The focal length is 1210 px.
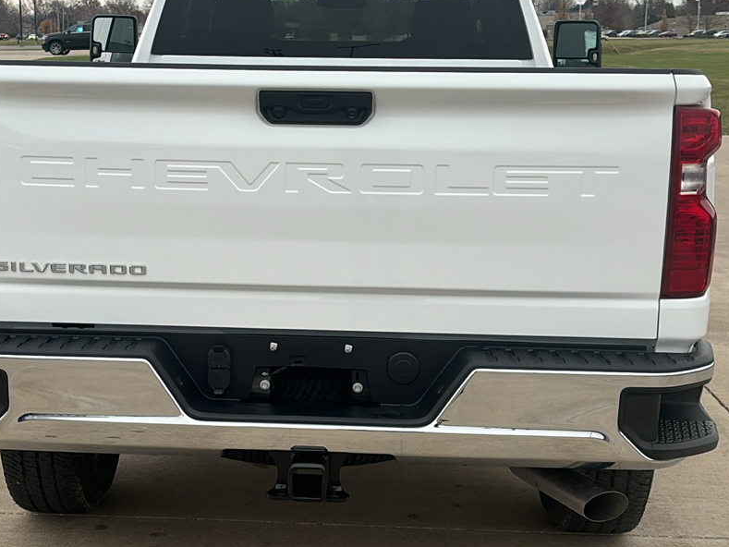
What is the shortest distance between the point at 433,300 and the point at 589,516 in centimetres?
89

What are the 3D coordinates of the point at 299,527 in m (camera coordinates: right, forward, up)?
(-0.23, 4.32, -0.90)

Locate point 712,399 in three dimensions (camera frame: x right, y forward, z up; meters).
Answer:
(1.65, 5.87, -0.60)

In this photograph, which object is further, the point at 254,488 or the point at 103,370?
the point at 254,488

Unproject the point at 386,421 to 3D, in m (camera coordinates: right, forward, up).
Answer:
(0.06, 3.19, -0.39)

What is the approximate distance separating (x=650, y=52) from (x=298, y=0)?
65.7 m

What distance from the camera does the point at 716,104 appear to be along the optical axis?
26.6 metres

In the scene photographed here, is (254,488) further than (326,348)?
Yes

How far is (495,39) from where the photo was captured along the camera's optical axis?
5.35 m

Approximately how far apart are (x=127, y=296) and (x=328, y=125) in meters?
0.71

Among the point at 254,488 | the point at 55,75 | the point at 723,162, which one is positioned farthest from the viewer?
the point at 723,162

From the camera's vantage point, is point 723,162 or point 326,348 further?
point 723,162

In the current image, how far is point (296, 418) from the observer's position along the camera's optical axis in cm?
321

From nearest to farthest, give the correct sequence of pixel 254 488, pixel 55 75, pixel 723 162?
pixel 55 75 → pixel 254 488 → pixel 723 162

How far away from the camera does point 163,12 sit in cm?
536

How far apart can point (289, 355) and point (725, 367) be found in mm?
3763

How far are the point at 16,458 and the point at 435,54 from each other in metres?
2.50

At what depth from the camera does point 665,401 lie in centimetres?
331

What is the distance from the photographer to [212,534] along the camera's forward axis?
13.8 feet

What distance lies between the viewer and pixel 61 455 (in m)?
4.02

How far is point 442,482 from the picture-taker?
4.79 metres

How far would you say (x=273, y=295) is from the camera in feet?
10.6

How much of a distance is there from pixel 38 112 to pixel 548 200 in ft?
4.42
